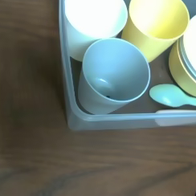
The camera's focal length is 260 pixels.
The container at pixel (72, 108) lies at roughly 251 mm from the camera.
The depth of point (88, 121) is 249 mm.
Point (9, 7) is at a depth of 381 mm.
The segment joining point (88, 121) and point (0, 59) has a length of 179 mm.
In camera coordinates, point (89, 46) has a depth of 314 mm.
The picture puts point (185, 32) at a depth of 356 mm.
